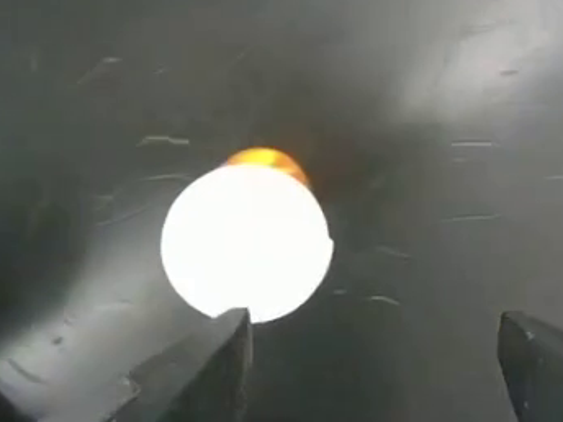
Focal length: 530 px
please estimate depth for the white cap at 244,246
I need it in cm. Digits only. 14.4
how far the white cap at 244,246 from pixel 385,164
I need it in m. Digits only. 0.083
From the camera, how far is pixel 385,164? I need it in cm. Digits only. 20.4
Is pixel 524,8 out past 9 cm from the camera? Yes
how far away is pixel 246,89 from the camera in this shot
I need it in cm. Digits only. 19.9
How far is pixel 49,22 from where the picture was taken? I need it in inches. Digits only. 7.7
